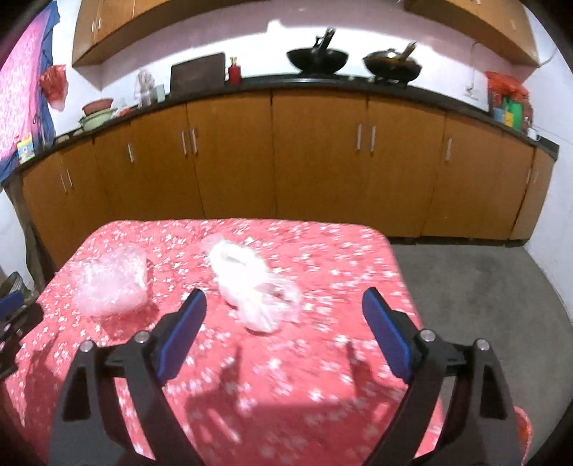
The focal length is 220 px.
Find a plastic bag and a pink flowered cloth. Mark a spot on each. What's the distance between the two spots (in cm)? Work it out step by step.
Plastic bag: at (265, 300), depth ~ 18.8 cm
Pink flowered cloth: at (313, 392), depth ~ 13.5 cm
Gap in the image plane ~ 7.3 cm
Depth gap = 18.8 - 13.5 = 5.3 cm
Distance = sqrt(gap in the image plane**2 + depth gap**2) = sqrt(7.3**2 + 5.3**2) = 9.0 cm
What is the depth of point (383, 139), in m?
0.78
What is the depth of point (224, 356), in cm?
16.3
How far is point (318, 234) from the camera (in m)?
0.30
